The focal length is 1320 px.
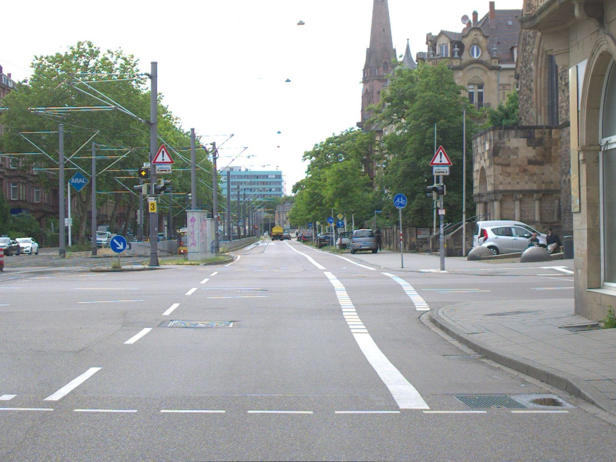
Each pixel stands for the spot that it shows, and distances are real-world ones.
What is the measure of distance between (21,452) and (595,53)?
13.1 metres

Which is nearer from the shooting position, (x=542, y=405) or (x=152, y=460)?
(x=152, y=460)

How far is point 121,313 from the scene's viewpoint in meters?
23.4

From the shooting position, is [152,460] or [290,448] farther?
[290,448]

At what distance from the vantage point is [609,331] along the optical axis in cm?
1760

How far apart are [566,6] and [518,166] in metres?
51.9

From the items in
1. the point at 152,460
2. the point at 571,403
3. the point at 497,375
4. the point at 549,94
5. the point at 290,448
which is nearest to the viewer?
the point at 152,460

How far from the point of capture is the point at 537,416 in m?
10.7

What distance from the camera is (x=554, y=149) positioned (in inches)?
2780

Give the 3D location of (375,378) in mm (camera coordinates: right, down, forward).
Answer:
(695, 1500, 13528)

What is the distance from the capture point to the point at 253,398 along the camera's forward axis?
1172 centimetres

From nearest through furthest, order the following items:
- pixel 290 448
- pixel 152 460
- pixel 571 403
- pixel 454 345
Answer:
1. pixel 152 460
2. pixel 290 448
3. pixel 571 403
4. pixel 454 345

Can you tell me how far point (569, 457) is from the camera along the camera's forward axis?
8686 mm

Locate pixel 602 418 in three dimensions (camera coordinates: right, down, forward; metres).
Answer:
(2.37, 1.49, 10.65)

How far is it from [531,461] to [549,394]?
146 inches

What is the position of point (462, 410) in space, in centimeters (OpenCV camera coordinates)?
(130, 150, 1109)

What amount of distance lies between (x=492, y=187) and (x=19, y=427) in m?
67.3

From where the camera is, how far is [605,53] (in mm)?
18962

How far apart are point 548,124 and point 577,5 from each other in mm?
59572

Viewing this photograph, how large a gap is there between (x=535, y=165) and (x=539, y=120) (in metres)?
9.43

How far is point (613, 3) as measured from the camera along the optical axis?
1827cm

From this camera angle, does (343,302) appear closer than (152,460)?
No

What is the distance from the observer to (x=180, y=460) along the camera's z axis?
842 cm
